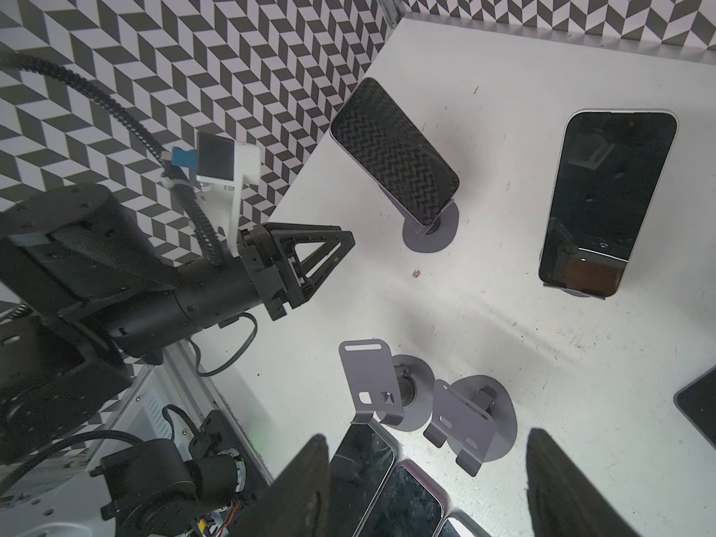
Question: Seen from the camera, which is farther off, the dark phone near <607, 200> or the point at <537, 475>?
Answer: dark phone near <607, 200>

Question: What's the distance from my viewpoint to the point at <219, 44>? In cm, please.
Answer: 50.3

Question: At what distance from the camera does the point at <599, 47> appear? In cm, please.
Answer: 37.6

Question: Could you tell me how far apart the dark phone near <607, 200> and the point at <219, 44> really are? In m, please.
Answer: 0.560

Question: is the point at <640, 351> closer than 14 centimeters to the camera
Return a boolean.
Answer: False

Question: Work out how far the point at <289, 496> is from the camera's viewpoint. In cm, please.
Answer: 6.4

